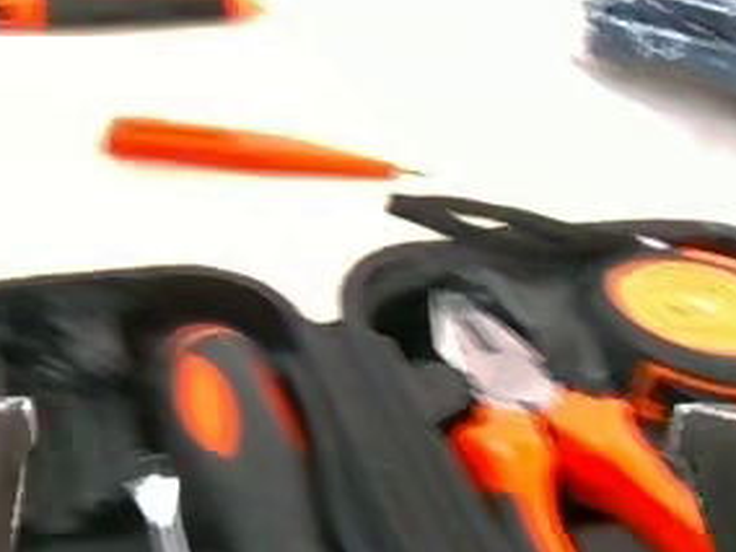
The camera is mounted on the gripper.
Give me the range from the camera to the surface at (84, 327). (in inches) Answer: approximately 9.7 in
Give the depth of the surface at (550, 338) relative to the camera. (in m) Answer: approximately 0.269 m
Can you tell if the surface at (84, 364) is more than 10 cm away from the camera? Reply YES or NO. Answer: YES
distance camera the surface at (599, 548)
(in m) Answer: approximately 0.212 m
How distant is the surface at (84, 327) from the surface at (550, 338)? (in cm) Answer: approximately 11.8 cm
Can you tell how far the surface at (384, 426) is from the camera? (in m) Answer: approximately 0.225 m
